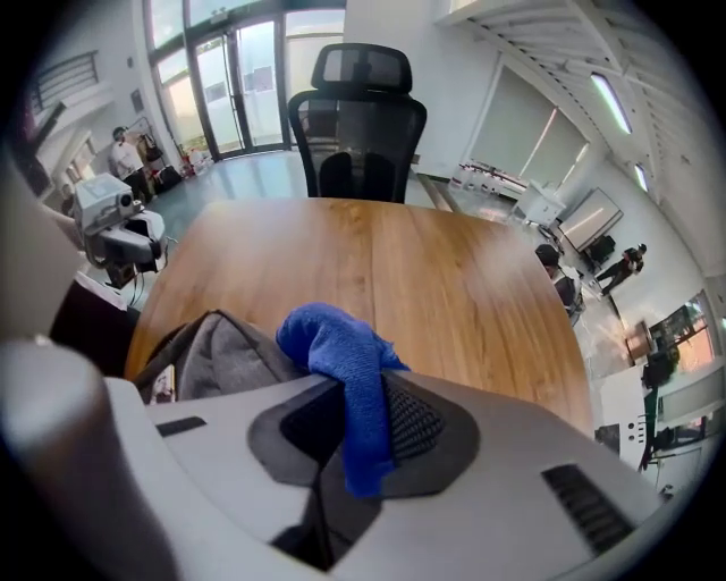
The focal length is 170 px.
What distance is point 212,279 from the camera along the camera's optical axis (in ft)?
0.843

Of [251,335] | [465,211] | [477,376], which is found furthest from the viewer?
[465,211]

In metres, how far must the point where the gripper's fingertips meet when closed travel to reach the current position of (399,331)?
0.153

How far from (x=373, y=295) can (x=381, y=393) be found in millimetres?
192

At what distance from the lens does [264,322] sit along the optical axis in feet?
0.756

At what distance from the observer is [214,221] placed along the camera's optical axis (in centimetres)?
33.7

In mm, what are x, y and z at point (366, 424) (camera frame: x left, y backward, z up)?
(-1, -83, -81)

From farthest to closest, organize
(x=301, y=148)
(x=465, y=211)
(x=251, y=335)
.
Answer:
(x=465, y=211) → (x=301, y=148) → (x=251, y=335)

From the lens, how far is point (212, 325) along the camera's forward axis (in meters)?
0.132

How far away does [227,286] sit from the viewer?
0.832 ft

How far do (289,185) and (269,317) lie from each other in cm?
242.8

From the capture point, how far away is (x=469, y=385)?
209 mm

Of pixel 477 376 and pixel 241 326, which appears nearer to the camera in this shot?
pixel 241 326

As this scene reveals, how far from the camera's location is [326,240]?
333 mm

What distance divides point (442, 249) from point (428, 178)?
330.2cm

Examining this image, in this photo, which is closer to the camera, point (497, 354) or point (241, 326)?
point (241, 326)

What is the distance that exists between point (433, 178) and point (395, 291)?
3.652 m

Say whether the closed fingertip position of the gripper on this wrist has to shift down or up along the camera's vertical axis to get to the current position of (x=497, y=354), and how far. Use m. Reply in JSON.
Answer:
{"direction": "down", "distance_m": 0.065}

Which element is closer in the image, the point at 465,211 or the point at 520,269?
the point at 520,269

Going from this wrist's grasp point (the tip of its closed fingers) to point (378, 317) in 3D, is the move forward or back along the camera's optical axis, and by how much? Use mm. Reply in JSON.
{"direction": "forward", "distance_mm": 150}

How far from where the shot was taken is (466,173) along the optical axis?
270.0cm

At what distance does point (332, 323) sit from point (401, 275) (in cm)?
21.7

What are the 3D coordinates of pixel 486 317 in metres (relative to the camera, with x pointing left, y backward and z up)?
(-0.222, -0.273, -0.059)

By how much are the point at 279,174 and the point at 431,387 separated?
3040mm

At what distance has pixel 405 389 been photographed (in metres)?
0.075

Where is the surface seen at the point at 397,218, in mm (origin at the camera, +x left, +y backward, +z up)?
(-80, -397, 162)

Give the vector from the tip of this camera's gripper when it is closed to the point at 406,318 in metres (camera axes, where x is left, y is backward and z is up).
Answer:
(-0.072, -0.153, 0.001)
